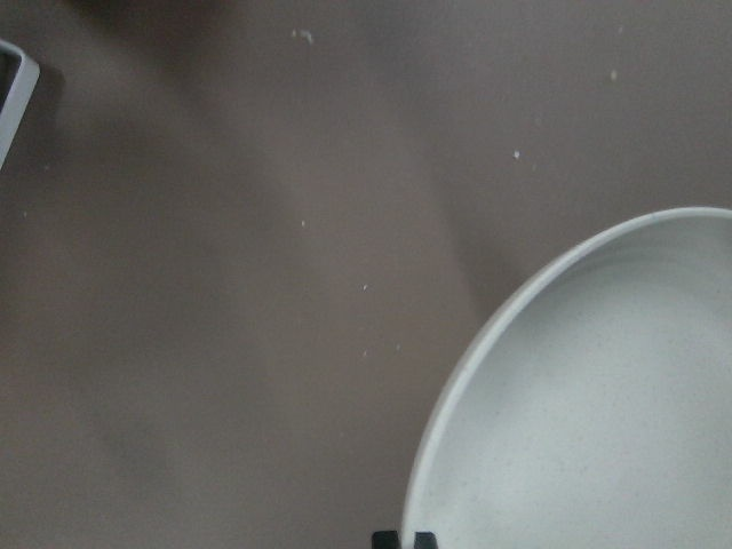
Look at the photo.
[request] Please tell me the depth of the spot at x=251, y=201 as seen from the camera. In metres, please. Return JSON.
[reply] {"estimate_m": 0.269}
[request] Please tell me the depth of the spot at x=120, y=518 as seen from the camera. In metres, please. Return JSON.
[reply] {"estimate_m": 0.263}
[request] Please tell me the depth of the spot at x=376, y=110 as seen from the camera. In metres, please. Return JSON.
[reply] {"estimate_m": 0.276}
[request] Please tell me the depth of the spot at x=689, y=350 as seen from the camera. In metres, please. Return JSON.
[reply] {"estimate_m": 0.193}
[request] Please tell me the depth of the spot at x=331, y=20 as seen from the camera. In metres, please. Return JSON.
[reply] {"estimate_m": 0.272}
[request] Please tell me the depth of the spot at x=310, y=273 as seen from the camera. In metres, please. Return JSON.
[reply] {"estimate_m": 0.273}
